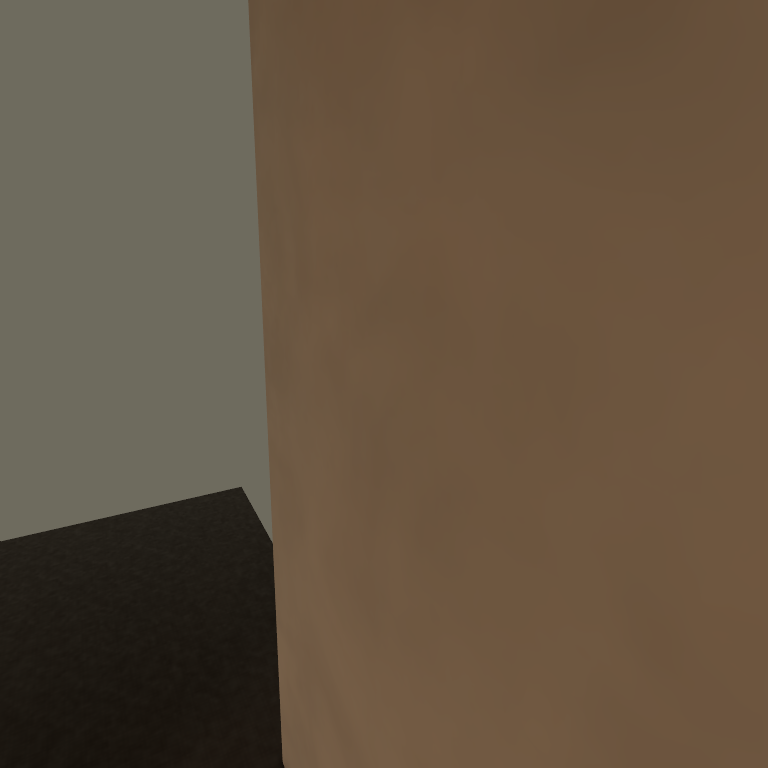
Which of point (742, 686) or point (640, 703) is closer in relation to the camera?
point (742, 686)

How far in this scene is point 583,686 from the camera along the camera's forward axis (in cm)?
42.9

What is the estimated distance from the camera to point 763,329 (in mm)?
278

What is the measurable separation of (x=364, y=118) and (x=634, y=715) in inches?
24.18

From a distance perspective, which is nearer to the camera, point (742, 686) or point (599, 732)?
point (742, 686)

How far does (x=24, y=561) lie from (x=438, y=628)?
91.65 inches

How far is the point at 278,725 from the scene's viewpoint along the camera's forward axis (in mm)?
1631

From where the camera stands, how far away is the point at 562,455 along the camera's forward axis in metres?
0.41

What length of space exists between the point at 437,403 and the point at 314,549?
1.808 ft

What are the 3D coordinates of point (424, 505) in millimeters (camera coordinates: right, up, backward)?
(46, -137, -612)

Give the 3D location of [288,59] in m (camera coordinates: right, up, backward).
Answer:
(-0.137, 0.467, -0.778)

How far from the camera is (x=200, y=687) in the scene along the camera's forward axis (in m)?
1.74

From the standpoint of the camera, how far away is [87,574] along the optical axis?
2.21m

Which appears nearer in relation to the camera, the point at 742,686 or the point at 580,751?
the point at 742,686

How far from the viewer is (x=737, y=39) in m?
0.27

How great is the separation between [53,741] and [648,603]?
6.139 ft

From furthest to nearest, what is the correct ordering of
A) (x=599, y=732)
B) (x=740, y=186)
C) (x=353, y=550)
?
(x=353, y=550) > (x=599, y=732) > (x=740, y=186)

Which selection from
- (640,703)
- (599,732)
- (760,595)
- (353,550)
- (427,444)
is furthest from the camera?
(353,550)

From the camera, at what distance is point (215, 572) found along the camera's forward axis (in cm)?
225.1

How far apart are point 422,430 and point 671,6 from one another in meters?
0.41

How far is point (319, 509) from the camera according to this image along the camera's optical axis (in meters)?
0.94

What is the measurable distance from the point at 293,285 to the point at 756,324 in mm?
715

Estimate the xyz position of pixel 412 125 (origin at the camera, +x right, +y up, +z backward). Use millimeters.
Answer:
(28, 252, -528)
